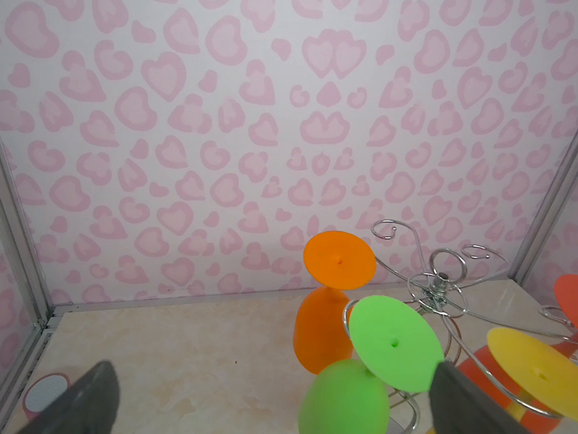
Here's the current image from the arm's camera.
[request] I'm checking: pixel (x=200, y=116) further than 100 cm from the camera?
[reply] no
[request] Estimate the real-world distance between pixel (x=336, y=100) and pixel (x=95, y=29). Answer in a sentence.
[reply] In the real scene, pixel (x=336, y=100) and pixel (x=95, y=29) are separated by 42.8 cm, point to point.
[request] Given 30 cm, is pixel (x=306, y=170) nearer the camera than that?
[reply] no
[request] Can you see whether pixel (x=336, y=100) or pixel (x=95, y=29) is farther from the camera? Answer in a sentence.
[reply] Of the pair pixel (x=336, y=100) and pixel (x=95, y=29), the one farther out is pixel (x=336, y=100).
[request] depth of pixel (x=206, y=366)
Answer in a sentence.
[reply] From where the picture was taken, pixel (x=206, y=366) is about 59.9 cm away.
